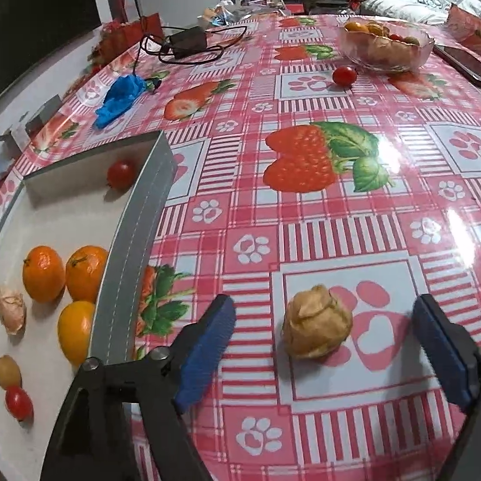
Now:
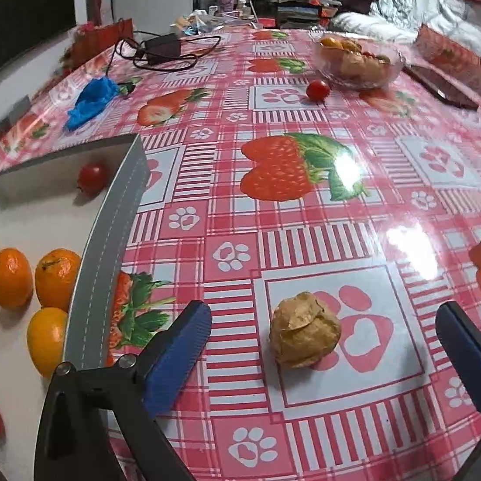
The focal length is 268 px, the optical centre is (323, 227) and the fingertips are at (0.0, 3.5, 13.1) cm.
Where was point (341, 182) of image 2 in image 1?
[366, 172]
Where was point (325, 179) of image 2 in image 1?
[349, 169]
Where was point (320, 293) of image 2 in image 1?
[338, 287]
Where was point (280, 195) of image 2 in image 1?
[303, 186]
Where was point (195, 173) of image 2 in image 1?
[219, 165]
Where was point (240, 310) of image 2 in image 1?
[257, 302]
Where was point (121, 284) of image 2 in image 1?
[146, 277]
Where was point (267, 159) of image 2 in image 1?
[291, 150]
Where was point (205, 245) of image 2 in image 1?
[226, 238]
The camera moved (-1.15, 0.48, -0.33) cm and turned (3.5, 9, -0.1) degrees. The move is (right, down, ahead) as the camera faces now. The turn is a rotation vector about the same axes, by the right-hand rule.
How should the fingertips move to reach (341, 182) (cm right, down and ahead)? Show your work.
In image 1: (366, 172)
Lens distortion: small
With the camera's turn undone = (366, 172) rotated by (-3.5, -9, 0.1) degrees = (323, 190)
Parallax in x = 323 - 341 = -18 px
Pixels from centre = 323 - 323 = 0 px
Depth = (focal length · move right - pixels from centre · move ahead) / parallax = (268 · (-1.15) - 0 · (-0.33)) / (-18) = (-308.2 - 0) / (-18) = -308.2 / (-18) = 17.1 cm
Right of the camera = (x - centre x) · depth / focal length = (341 - 323) · 17.1 / 268 = 1.1 cm
Down from the camera = (y - centre y) · depth / focal length = (182 - 227) · 17.1 / 268 = -2.9 cm
Offset = (right, down, depth) - fingertips = (1.1, -2.9, 17.1) - (0.0, 3.5, 13.1) = (1.1, -6.4, 4.0) cm
Between the fingers? no
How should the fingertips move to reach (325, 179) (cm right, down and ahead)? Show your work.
In image 1: (349, 169)
Lens distortion: small
With the camera's turn undone = (349, 169) rotated by (-3.5, -9, 0.1) degrees = (307, 186)
Parallax in x = 307 - 325 = -18 px
Pixels from centre = 307 - 323 = -16 px
Depth = (focal length · move right - pixels from centre · move ahead) / parallax = (268 · (-1.15) - (-16) · (-0.33)) / (-18) = (-308.2 - 5.28) / (-18) = -313.48 / (-18) = 17.4 cm
Right of the camera = (x - centre x) · depth / focal length = (325 - 323) · 17.4 / 268 = 0.1 cm
Down from the camera = (y - centre y) · depth / focal length = (179 - 227) · 17.4 / 268 = -3.1 cm
Offset = (right, down, depth) - fingertips = (0.1, -3.1, 17.4) - (0.0, 3.5, 13.1) = (0.1, -6.6, 4.3) cm
Between the fingers? no
